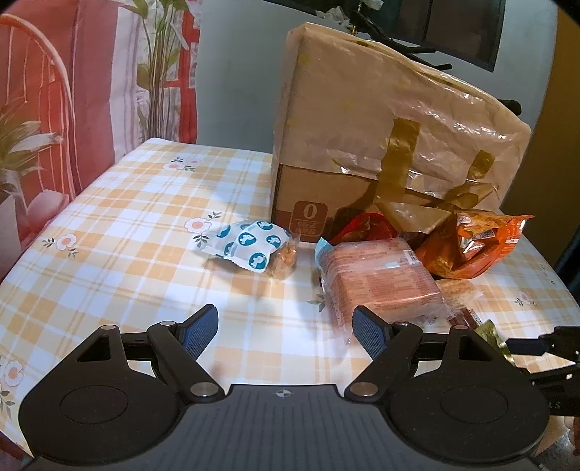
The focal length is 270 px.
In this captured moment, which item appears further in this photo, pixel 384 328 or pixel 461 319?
pixel 461 319

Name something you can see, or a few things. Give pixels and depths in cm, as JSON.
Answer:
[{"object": "cardboard box", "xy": [311, 214], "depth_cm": 27.3}]

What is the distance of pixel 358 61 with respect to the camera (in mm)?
176

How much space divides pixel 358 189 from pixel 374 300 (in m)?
0.115

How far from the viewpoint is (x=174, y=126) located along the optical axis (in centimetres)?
63.3

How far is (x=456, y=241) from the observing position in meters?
0.229

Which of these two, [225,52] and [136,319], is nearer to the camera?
[136,319]

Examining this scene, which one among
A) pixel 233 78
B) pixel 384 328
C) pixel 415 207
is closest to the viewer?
pixel 384 328

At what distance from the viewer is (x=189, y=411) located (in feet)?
0.165

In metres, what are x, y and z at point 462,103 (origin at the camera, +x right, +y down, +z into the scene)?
(0.169, -0.133, 0.187)

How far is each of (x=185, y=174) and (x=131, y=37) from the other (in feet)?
1.033

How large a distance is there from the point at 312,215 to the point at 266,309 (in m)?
0.109

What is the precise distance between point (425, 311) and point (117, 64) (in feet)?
1.888

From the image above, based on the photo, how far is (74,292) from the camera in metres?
0.191

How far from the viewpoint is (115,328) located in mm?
84

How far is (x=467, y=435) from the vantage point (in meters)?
0.036

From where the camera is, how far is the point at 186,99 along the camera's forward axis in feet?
2.084

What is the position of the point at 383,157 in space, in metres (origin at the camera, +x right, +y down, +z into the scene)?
(0.093, -0.082, 0.230)
